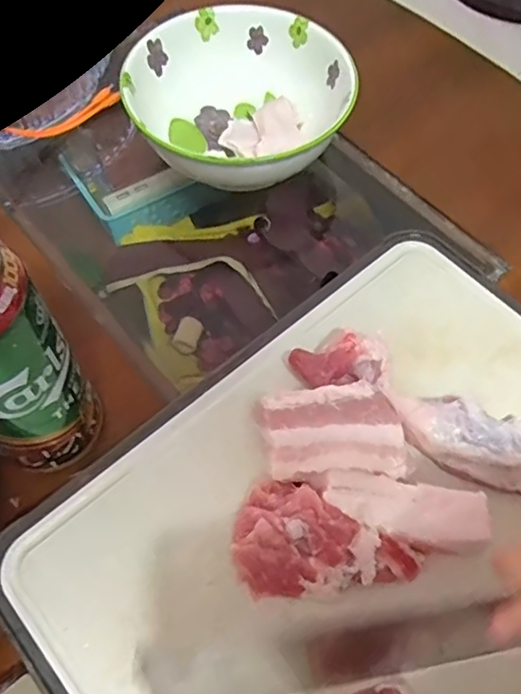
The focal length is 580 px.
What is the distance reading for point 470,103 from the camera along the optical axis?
0.524 meters

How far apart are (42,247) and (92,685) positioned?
30.2cm

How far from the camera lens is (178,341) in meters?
0.527

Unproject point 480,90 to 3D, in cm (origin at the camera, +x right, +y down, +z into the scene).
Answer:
(19.8, -23.1, 52.8)

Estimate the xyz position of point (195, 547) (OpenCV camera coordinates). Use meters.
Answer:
(-0.037, 0.113, 0.327)

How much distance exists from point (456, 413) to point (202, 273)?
0.309 meters

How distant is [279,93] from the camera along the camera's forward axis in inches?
20.27

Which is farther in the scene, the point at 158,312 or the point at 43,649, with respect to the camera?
the point at 158,312

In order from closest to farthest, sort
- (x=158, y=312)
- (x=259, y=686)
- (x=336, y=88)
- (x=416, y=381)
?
(x=259, y=686) < (x=416, y=381) < (x=336, y=88) < (x=158, y=312)

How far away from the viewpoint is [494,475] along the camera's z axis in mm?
333

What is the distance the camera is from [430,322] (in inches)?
15.62

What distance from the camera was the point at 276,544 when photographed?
307 mm

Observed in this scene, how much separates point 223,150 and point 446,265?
0.206 meters

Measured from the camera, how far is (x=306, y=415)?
32.8cm

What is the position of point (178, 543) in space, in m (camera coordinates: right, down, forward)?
(-0.047, 0.111, 0.329)

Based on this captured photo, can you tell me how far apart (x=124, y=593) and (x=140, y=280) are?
0.327 meters

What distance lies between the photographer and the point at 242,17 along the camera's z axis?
0.499 metres

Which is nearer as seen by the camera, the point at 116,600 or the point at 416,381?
the point at 116,600

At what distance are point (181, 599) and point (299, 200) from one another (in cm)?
44.4

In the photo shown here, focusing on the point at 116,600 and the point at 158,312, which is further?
the point at 158,312

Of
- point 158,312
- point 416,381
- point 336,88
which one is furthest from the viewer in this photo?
point 158,312

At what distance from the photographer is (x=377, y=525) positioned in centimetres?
30.7

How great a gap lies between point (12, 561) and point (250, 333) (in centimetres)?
28.4
